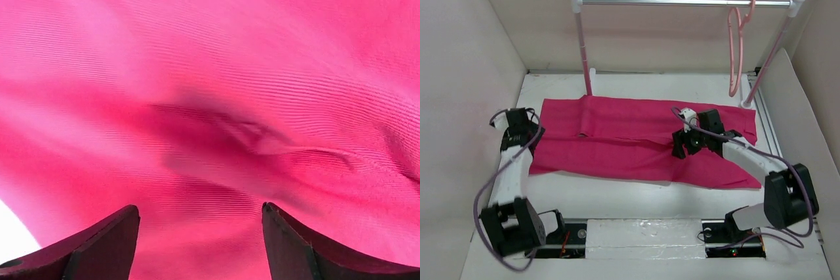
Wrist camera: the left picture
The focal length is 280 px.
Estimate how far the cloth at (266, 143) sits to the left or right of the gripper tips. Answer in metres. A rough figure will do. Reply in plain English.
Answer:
With respect to the gripper tips, the lateral displacement of the cloth at (266, 143) is 0.04 metres right.
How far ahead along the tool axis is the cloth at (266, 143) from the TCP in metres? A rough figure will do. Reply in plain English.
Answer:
The approach depth from the fingertips to the cloth at (266, 143) is about 0.04 metres.
